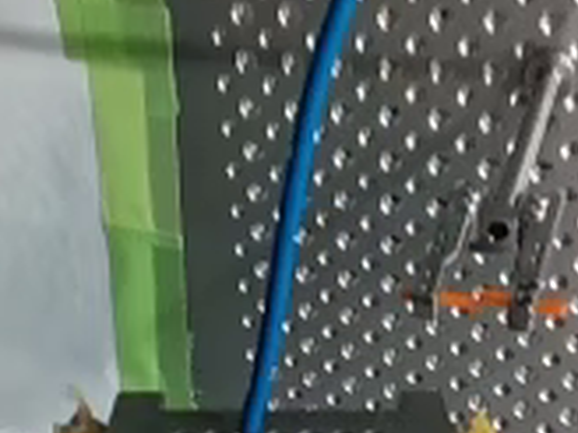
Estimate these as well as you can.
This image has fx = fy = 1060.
The camera sees the point at x=382, y=89 at a depth of 0.426 meters.
Looking through the camera, the point at x=142, y=427 is about 0.124 meters away.
The distance between the lens and the point at x=435, y=153 is 0.432 meters.
